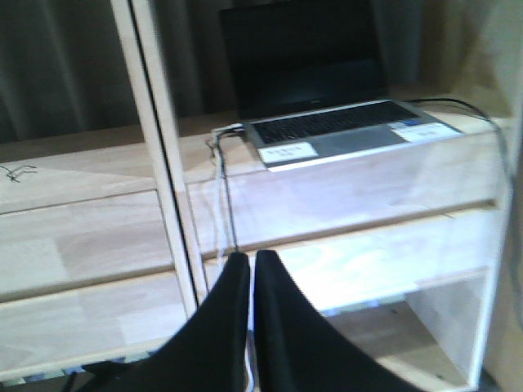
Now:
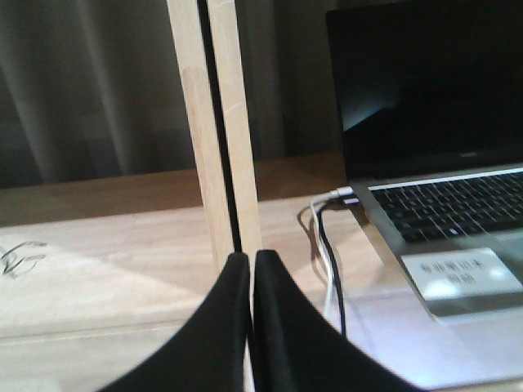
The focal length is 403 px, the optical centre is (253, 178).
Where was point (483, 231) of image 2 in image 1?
[308, 135]
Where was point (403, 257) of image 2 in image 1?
[259, 149]
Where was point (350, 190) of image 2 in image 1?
[239, 125]
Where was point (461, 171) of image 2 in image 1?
[308, 111]
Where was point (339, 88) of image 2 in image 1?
[230, 60]
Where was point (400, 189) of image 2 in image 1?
[269, 122]
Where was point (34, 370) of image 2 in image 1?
[39, 231]
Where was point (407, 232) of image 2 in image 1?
[266, 139]
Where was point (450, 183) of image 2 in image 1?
[299, 117]
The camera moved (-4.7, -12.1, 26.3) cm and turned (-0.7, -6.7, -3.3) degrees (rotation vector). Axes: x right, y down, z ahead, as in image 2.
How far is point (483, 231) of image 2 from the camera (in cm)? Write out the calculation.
Match in image 1: (308, 135)
Lens distortion: small
Corrected for the turn = (308, 135) rotated by (0.7, 6.7, 3.3) degrees = (360, 134)
Parallax in x = 360 - 483 = -123 px
Pixels from centre = 360 - 253 = 107 px
Depth = (focal length × move right - pixels from centre × move ahead) / parallax = (403 × (-4.7) - 107 × 26.3) / (-123) = (-1894.1 - 2814.1) / (-123) = -4708.2 / (-123) = 38.3 cm
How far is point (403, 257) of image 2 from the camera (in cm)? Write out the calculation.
Match in image 1: (259, 149)
Lens distortion: small
Corrected for the turn = (259, 149) rotated by (0.7, 6.7, 3.3) degrees = (308, 146)
Parallax in y = 146 - 257 = -111 px
Pixels from centre = 146 - 178 = -32 px
Depth = (focal length × move down - pixels from centre × move ahead) / parallax = (403 × (-12.1) - (-32) × 26.3) / (-111) = (-4876.3 - (-841.6)) / (-111) = -4034.7 / (-111) = 36.3 cm
